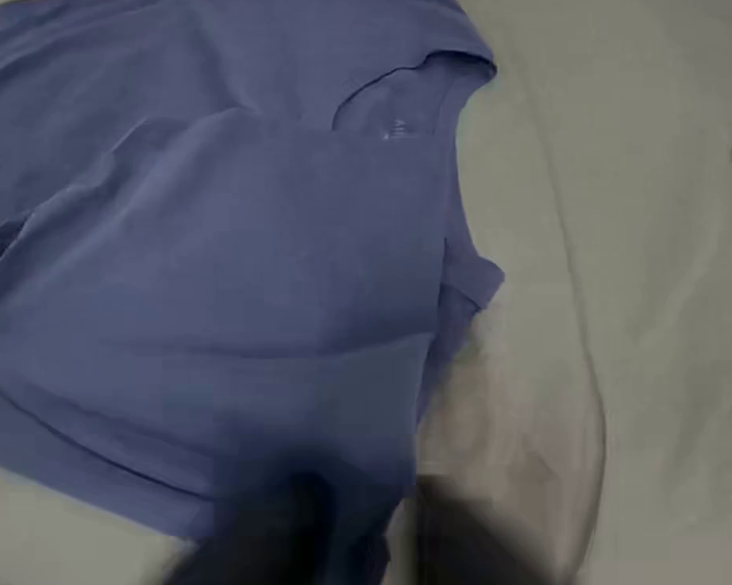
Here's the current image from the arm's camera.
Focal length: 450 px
<question>Which is farther away in this picture, pixel 494,13 or pixel 296,190?</question>
<answer>Pixel 494,13.</answer>
<question>Compare pixel 67,363 with pixel 660,162: which one is closer to the camera?</question>
<answer>Pixel 67,363.</answer>
<question>checking depth order, pixel 660,71 or pixel 549,161 nearer the camera?</question>
<answer>Pixel 549,161.</answer>
<question>i need the depth for pixel 700,210
I need it in millimeters.</question>
<answer>About 203 mm.</answer>
<question>Measure pixel 700,210 to pixel 494,13, straight line. I need it in millimeters.</question>
<answer>About 227 mm.</answer>
